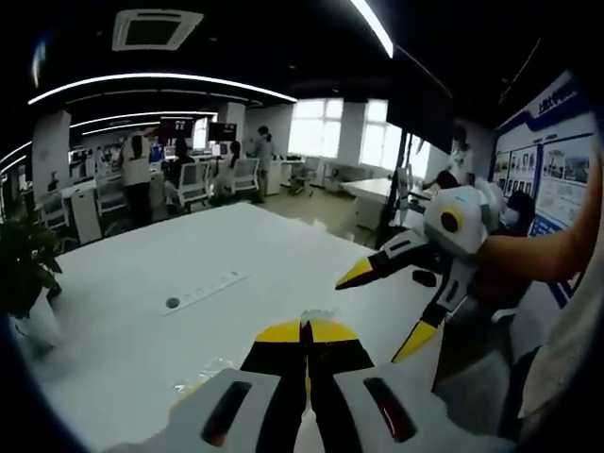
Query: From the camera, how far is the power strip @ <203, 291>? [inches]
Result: 18.6
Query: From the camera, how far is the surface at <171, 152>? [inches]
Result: 99.2
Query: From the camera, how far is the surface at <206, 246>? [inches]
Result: 26.9
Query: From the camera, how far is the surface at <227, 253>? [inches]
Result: 26.3
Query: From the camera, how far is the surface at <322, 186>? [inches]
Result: 201.0
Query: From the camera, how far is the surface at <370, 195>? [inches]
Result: 83.3
